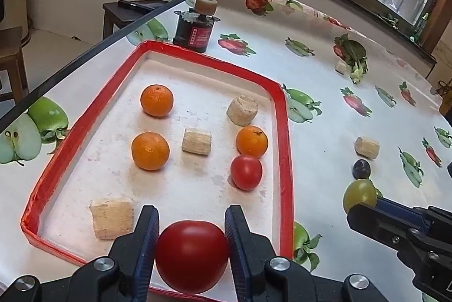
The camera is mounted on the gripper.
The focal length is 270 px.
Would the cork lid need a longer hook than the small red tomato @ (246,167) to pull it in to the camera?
yes
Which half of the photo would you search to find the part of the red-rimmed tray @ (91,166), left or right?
left
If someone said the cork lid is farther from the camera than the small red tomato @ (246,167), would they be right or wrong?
right
